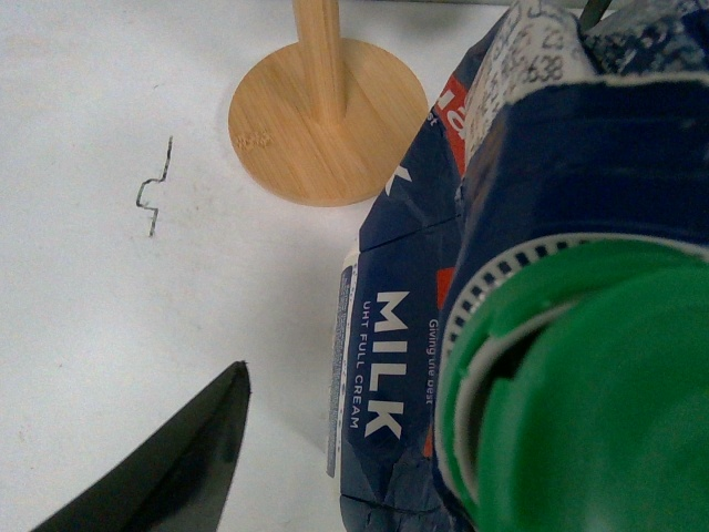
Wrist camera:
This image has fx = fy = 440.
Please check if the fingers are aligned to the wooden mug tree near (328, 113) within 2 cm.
No
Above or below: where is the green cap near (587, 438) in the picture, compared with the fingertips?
Below
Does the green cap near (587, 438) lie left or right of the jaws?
right
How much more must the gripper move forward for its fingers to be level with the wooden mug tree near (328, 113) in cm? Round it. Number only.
20
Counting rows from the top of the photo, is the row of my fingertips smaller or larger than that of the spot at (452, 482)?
Smaller
